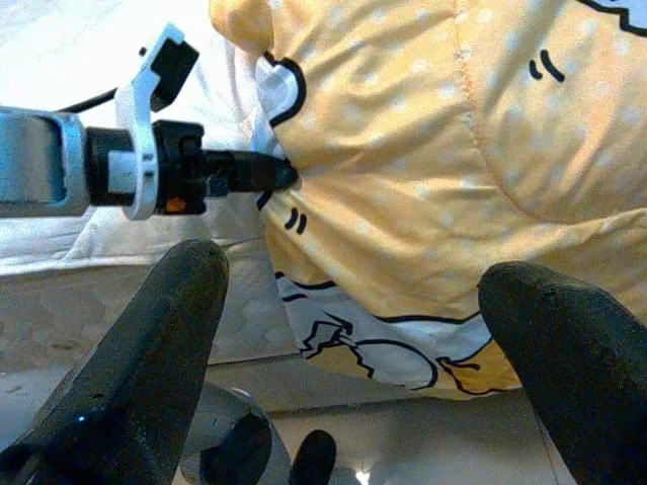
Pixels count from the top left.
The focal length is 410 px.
### How far away from the viewer does the point at column 521, row 356 sit? Reply in plain English.
From the viewpoint of this photo, the point at column 521, row 356 is 8.8 centimeters away.

### What depth does the camera see the point at column 194, row 125 at? Reply in plain English.
From where the picture was taken, the point at column 194, row 125 is about 25.5 centimeters away.

### Estimate the real-world distance between the point at column 521, row 356 and the point at column 601, row 361. Reply in plain English.
Measured point to point, the point at column 521, row 356 and the point at column 601, row 361 are 2.5 centimeters apart.

### What distance separates the point at column 548, row 259 from the camera? Reply in plain English.
In this image, the depth of the point at column 548, row 259 is roughly 29.8 centimeters.

### Is the point at column 601, row 361 further away from the camera than the point at column 588, row 37?
Nope

### In three-dimensional space, how far apart are the point at column 614, row 209 and the point at column 194, row 125? Reply in plain English.
distance from the point at column 614, row 209 to the point at column 194, row 125 is roughly 27.9 centimeters

